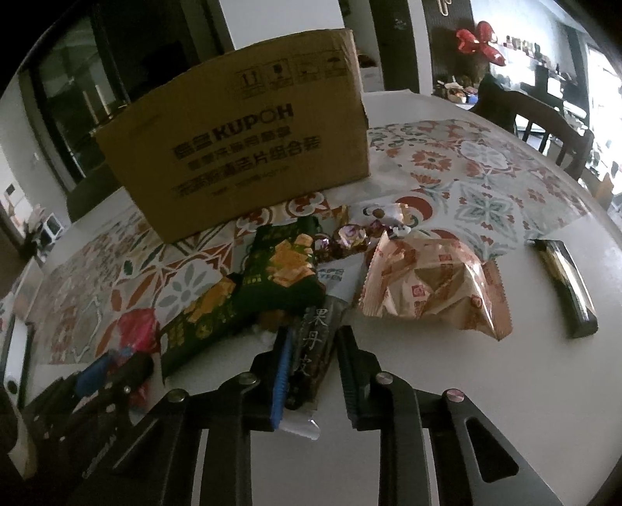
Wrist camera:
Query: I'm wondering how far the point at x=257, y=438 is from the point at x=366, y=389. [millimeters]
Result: roughly 77 mm
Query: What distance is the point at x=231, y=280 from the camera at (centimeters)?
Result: About 15.3 cm from the camera.
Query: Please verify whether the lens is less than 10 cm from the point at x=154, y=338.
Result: no
